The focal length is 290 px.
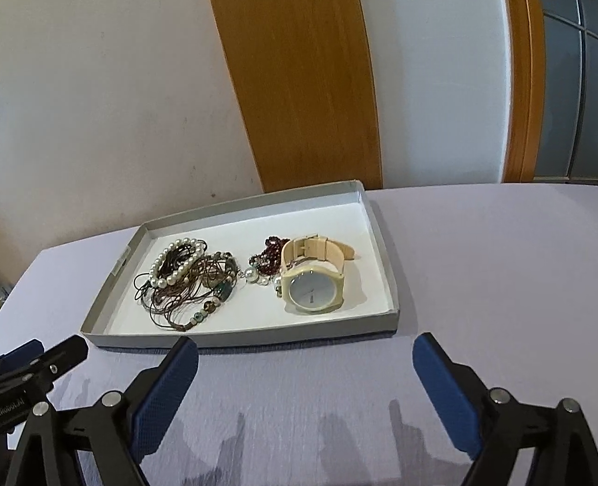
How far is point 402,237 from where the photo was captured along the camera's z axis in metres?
0.276

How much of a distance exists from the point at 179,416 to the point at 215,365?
5.1 cm

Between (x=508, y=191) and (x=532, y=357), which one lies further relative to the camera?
(x=508, y=191)

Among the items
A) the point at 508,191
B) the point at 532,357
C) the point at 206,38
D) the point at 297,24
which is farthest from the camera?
the point at 508,191

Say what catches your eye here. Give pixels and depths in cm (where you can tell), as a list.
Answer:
- orange wooden panel [297, 73]: 28.7 cm
- cream wristwatch [314, 289]: 21.1 cm
- pearl bracelet [177, 268]
- shallow grey tray [307, 333]: 19.4 cm
- dark red bead string [272, 247]

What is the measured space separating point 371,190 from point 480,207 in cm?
14.1

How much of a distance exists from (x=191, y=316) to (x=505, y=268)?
296mm

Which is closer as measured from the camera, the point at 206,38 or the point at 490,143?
the point at 206,38

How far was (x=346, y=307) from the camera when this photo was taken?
0.732 feet

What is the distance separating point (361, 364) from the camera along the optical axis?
0.597 feet

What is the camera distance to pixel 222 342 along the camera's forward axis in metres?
0.203

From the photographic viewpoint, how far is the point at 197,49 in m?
0.280

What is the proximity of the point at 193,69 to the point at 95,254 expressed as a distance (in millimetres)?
329

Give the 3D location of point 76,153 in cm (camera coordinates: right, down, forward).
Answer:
(-38.9, -16.4, 37.1)

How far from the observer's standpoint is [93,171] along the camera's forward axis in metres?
0.394

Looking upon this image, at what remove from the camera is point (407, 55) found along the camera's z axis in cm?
26.8

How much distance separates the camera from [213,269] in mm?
287

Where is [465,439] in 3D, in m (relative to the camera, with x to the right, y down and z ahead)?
(0.048, 0.057, 0.058)
